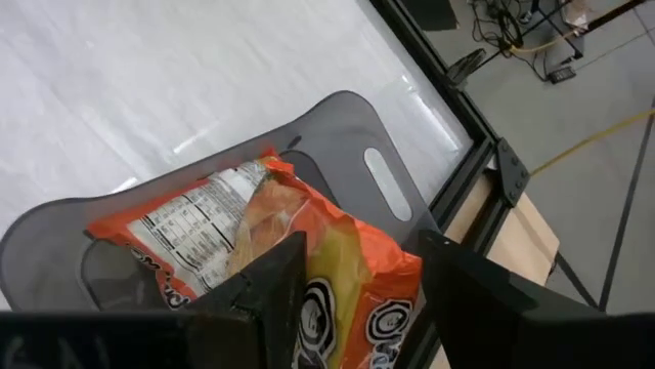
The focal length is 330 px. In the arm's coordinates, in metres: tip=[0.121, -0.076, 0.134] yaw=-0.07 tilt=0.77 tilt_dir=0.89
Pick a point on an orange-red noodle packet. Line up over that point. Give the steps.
Orange-red noodle packet: pixel (306, 246)
Going straight down, the gripper lands at: (243, 256)
Gap right in the picture ~ -0.022 m (as if seen from straight overhead; perspective puts the point's pixel right of the landing spot)
Gap up in the picture ~ -0.003 m
Picture right, in the arm's axes = (cos(yaw), sin(yaw)) = (cos(-0.07), sin(-0.07)) = (0.998, -0.070)
Picture up, in the arm's axes = (-sin(yaw), cos(yaw)) = (0.070, 0.998)
Move = gap right * picture right + gap up * picture up = -0.022 * (0.998, -0.070) + (-0.003) * (0.070, 0.998) = (-0.022, -0.001) m
New position = tip + move = (0.121, -0.076) + (-0.022, -0.001) = (0.099, -0.077) m
Distance to move = sqrt((-0.022)**2 + (-0.001)**2) = 0.022 m
Lined up before moving (within 0.02 m)? 0.022 >= 0.02, so no
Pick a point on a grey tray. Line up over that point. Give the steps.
Grey tray: pixel (348, 133)
Going straight down, the gripper lands at: (243, 256)
Gap right in the picture ~ 0.091 m
Gap up in the picture ~ 0.114 m
Picture right, in the arm's axes = (cos(yaw), sin(yaw)) = (cos(-0.07), sin(-0.07)) = (0.998, -0.070)
Picture up, in the arm's axes = (-sin(yaw), cos(yaw)) = (0.070, 0.998)
Move = gap right * picture right + gap up * picture up = 0.091 * (0.998, -0.070) + 0.114 * (0.070, 0.998) = (0.099, 0.107) m
New position = tip + move = (0.121, -0.076) + (0.099, 0.107) = (0.220, 0.031) m
Distance to move = sqrt(0.099**2 + 0.107**2) = 0.146 m
Lined up before moving (within 0.02 m)? 0.146 >= 0.02, so no
